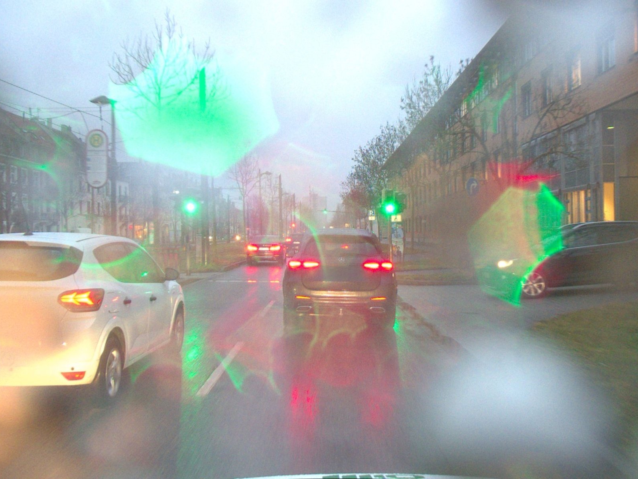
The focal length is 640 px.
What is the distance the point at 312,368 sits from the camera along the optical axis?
951cm

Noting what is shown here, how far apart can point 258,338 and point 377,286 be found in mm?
1906

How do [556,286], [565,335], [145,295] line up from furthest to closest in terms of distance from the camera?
[556,286] → [565,335] → [145,295]

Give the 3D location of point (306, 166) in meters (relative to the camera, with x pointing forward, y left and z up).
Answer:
(9.86, 0.18, 1.06)

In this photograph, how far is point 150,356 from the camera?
6876 mm

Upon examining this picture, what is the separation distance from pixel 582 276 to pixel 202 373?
31.4 ft

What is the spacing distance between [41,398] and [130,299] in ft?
4.94

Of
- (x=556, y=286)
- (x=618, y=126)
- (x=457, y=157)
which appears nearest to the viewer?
(x=618, y=126)

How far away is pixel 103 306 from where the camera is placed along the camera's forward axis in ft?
17.9

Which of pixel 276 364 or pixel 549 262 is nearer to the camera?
pixel 276 364

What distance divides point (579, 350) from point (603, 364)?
2.18ft

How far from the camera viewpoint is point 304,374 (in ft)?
31.1

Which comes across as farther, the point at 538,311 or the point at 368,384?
the point at 538,311

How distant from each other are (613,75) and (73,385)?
10.1 meters

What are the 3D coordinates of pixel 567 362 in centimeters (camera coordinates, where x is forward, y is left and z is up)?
(677, -264, -124)

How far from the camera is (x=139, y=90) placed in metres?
21.9

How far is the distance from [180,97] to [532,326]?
52.6ft

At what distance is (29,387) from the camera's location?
4770 mm

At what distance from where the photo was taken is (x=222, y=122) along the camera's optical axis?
93.1 feet

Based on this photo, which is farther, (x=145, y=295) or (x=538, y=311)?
(x=538, y=311)

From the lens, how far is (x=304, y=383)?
9408 mm

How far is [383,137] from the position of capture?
46.3m

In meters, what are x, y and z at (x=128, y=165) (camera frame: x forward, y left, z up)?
(16.27, 4.76, 1.77)
